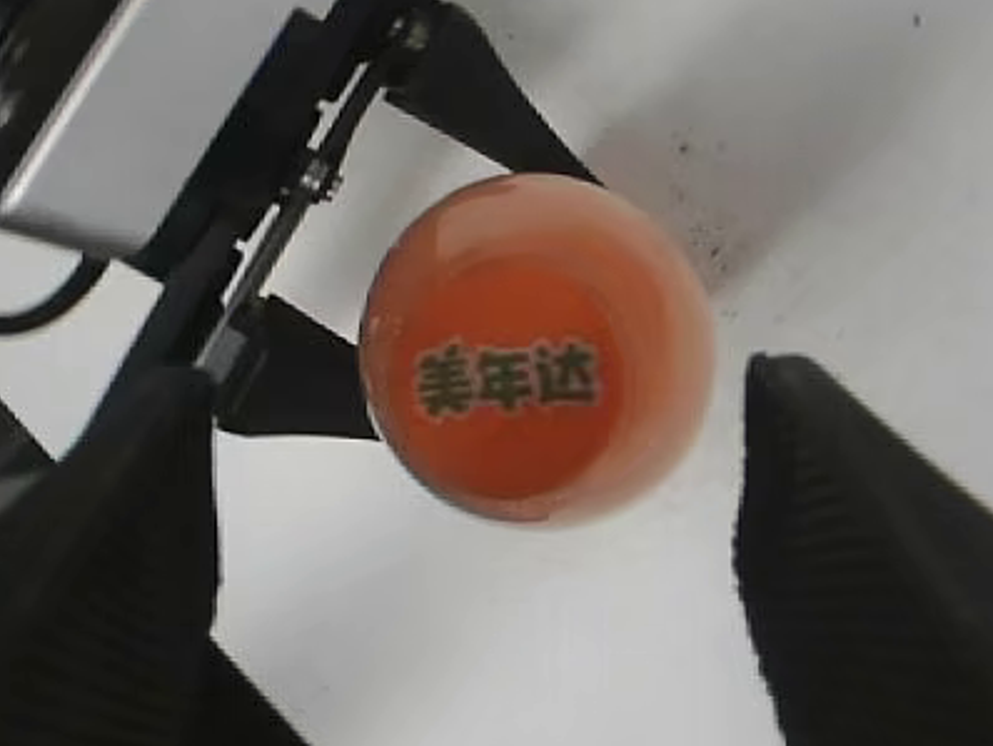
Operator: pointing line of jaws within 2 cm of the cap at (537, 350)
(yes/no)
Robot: Yes.
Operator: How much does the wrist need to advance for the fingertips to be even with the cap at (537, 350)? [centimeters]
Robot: 2.9 cm.
